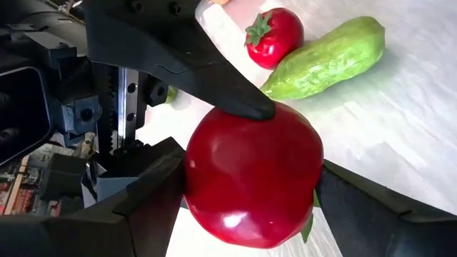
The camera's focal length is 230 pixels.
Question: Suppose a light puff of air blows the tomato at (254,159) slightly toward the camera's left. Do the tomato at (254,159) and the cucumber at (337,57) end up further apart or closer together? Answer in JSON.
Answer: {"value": "further apart"}

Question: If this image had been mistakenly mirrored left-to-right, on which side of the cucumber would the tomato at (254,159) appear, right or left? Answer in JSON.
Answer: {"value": "right"}

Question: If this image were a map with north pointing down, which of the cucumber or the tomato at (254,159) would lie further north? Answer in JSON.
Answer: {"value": "the tomato"}

